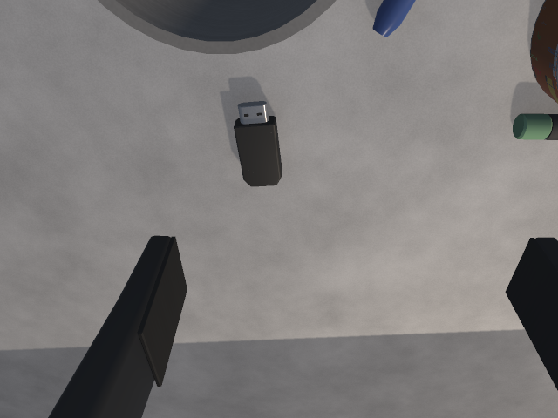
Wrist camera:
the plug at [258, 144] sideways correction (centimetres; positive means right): -3.6
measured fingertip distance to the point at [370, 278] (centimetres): 18.3
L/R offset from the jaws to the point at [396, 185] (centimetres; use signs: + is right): 4.7
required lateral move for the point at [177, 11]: left
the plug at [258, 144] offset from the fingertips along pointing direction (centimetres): 11.0
